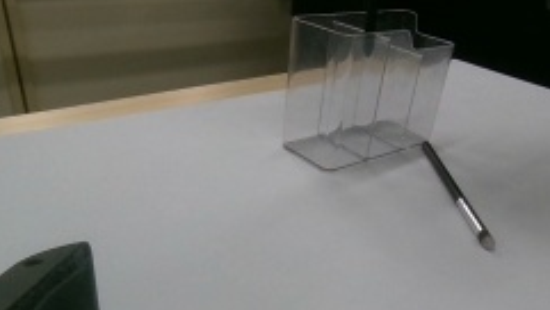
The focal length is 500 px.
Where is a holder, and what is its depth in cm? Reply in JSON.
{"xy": [366, 83], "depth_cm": 34.5}
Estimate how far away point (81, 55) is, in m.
1.415
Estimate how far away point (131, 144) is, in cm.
38.3
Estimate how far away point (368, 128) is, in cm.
37.3
